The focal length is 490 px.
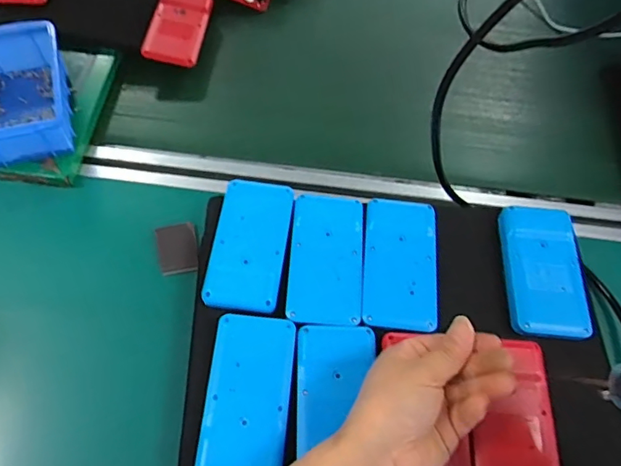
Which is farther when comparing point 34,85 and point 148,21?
point 148,21

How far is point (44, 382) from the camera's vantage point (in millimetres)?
435

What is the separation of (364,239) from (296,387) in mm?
141

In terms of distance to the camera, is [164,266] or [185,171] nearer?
[164,266]

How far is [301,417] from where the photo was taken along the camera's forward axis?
36.9 centimetres

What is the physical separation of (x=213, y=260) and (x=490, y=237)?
26.3 centimetres

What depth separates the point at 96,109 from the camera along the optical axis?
21.60 inches

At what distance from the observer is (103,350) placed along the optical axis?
45.0cm

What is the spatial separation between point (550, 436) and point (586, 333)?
0.310 feet

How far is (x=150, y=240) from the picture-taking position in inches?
19.55

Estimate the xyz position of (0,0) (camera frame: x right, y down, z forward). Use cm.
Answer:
(-37.5, -28.0, 58.9)

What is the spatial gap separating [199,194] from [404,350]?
0.896 ft

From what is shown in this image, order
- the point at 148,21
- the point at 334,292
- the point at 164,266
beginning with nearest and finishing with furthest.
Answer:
the point at 334,292, the point at 164,266, the point at 148,21

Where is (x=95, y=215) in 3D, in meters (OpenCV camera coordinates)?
(-0.222, -0.018, 0.503)

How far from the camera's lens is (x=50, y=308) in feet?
1.54

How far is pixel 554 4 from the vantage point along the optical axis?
69.3cm

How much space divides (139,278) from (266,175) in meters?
0.17

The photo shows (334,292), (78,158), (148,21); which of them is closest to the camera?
(334,292)

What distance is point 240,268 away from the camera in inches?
16.41

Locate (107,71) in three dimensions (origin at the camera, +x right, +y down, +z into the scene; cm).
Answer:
(-23.4, -18.6, 56.5)

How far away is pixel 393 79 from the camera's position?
0.59m

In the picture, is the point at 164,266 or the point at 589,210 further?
the point at 589,210

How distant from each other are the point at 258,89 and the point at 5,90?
0.28 meters
